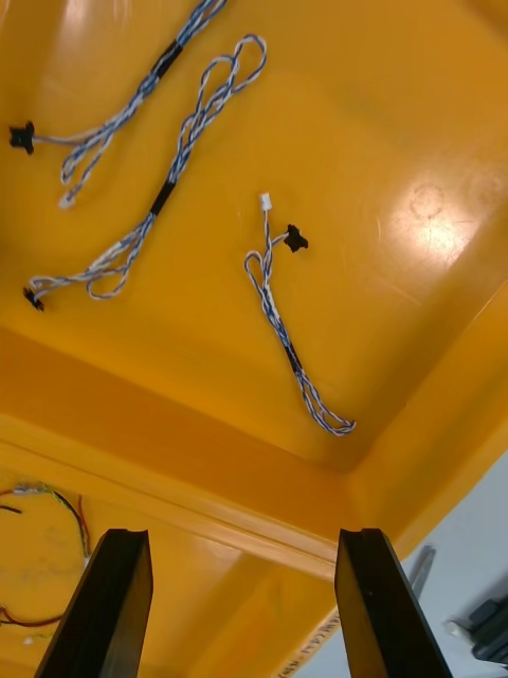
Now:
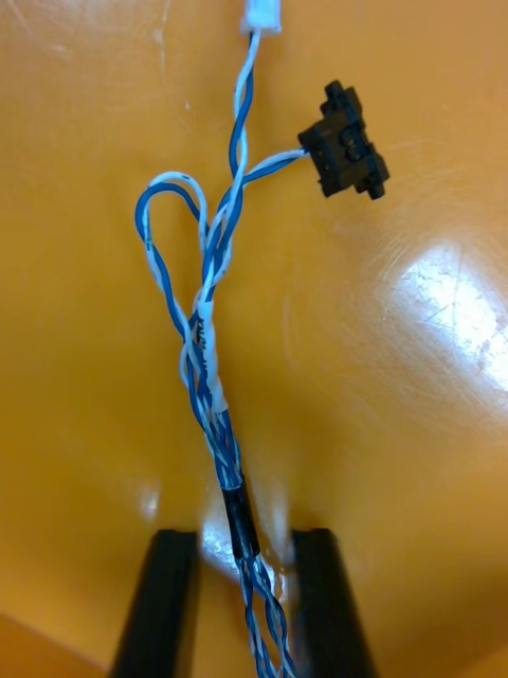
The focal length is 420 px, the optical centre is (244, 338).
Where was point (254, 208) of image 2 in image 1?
[274, 253]
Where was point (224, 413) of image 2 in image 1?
[279, 319]
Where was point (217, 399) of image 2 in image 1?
[276, 314]
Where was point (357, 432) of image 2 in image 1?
[324, 317]
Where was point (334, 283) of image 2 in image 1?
[304, 269]
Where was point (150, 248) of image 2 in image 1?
[249, 273]
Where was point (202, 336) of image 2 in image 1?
[267, 295]
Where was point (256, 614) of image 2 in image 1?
[307, 394]
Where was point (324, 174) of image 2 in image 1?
[291, 247]
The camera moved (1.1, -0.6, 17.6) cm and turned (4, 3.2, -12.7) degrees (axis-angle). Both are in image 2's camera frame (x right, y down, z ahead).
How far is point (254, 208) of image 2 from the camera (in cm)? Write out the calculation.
Same point in image 1: (274, 253)
Lens distortion: small
Without the rotation = (274, 253) rotated by (-4, -3.2, 12.7) degrees = (265, 289)
Shift in y = 289 - 208 = 81 px
Pixels from centre = 289 - 338 = -49 px
Depth = (focal length · move down - pixels from centre · move ahead) / shift = (420 · (-0.6) - (-49) · 17.6) / 81 = (-252 - (-862.4)) / 81 = 610.4 / 81 = 7.5 cm
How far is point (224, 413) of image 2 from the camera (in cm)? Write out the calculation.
Same point in image 1: (279, 319)
Lens distortion: small
Without the rotation = (279, 319) rotated by (-4, -3.2, 12.7) degrees = (256, 354)
Shift in y = 354 - 413 = -59 px
Pixels from centre = 354 - 338 = 16 px
Depth = (focal length · move down - pixels from centre · move ahead) / shift = (420 · (-0.6) - 16 · 17.6) / (-59) = (-252 - 281.6) / (-59) = -533.6 / (-59) = 9.0 cm
